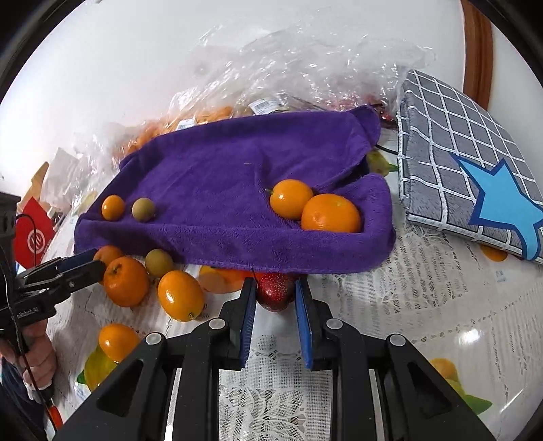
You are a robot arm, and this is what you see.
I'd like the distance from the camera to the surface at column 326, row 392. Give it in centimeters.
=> 8.9 centimeters, roughly.
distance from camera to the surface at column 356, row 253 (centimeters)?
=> Roughly 11.5 centimeters from the viewpoint.
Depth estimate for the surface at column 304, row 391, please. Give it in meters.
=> That's 0.092 meters.
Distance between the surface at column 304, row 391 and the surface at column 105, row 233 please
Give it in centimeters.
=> roughly 23.2 centimeters
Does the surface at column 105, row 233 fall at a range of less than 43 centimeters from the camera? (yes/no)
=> yes
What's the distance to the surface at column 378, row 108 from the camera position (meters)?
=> Roughly 0.241 meters.
